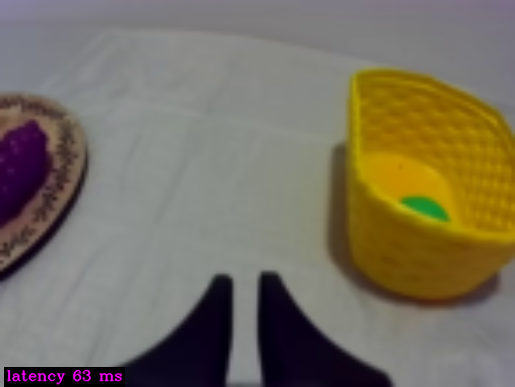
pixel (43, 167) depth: 33cm
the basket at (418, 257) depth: 26cm
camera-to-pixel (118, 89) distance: 47cm
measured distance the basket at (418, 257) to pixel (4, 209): 32cm
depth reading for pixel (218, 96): 48cm
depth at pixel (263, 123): 45cm
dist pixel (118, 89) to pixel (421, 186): 38cm
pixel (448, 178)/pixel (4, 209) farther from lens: Pixel (448, 178)
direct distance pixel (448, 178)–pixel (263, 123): 22cm
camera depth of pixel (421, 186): 41cm
